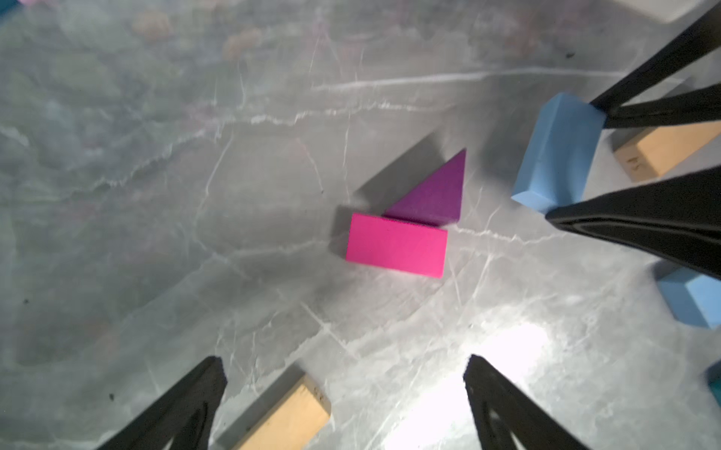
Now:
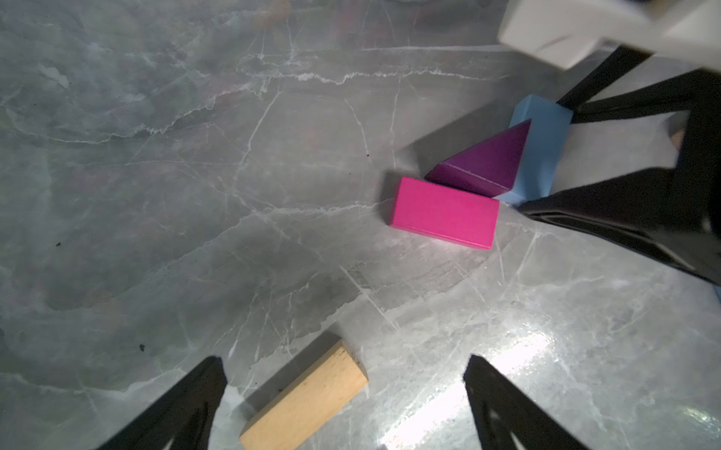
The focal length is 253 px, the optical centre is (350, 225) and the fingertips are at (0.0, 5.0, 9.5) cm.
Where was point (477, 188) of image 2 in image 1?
[426, 219]
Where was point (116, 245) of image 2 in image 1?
[82, 298]
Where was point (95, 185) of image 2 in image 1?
[60, 240]
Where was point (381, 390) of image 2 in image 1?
[346, 422]
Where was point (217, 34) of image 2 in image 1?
[171, 83]
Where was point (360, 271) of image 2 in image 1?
[320, 306]
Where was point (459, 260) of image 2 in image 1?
[415, 288]
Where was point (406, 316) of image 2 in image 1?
[367, 347]
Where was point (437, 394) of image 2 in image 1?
[401, 421]
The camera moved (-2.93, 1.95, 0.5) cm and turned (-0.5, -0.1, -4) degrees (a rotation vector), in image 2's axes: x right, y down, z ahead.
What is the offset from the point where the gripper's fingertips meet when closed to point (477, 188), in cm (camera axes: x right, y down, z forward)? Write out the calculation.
Match in image 1: (426, 219)
Lens distortion: small
With the camera's turn undone = (426, 219) rotated by (0.5, 0.1, 4) degrees = (427, 222)
Disparity in x = 427 − 477 = -50 px
Pixels from centre = 427 − 350 = 77 px
Depth = (focal length × move right − pixels from centre × move ahead) / disparity = (253 × (-2.93) − 77 × 0.5) / (-50) = (-741.29 − 38.5) / (-50) = -779.79 / (-50) = 15.6 cm
Right of the camera = (x − centre x) × depth / focal length = (477 − 350) × 15.6 / 253 = 7.8 cm
Down from the camera = (y − centre y) × depth / focal length = (188 − 225) × 15.6 / 253 = -2.3 cm
Offset = (right, down, depth) − fingertips = (7.8, -2.3, 15.6) − (0.0, 5.0, 9.5) = (7.8, -7.3, 6.1) cm
Would the fingertips close on that exact spot? no
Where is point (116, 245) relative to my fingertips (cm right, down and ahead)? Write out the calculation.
Match in image 1: (82, 298)
Lens distortion: small
With the camera's turn undone = (82, 298) rotated by (0.5, 0.1, 4) degrees = (79, 277)
Disparity in x = 79 − 116 = -37 px
Pixels from centre = 79 − 350 = -271 px
Depth = (focal length × move right − pixels from centre × move ahead) / disparity = (253 × (-2.93) − (-271) × 0.5) / (-37) = (-741.29 − (-135.5)) / (-37) = -605.79 / (-37) = 16.4 cm
Right of the camera = (x − centre x) × depth / focal length = (116 − 350) × 16.4 / 253 = -15.2 cm
Down from the camera = (y − centre y) × depth / focal length = (245 − 225) × 16.4 / 253 = 1.3 cm
Offset = (right, down, depth) − fingertips = (-15.2, 1.3, 16.4) − (0.0, 5.0, 9.5) = (-15.2, -3.7, 6.9) cm
Would the fingertips close on that exact spot? no
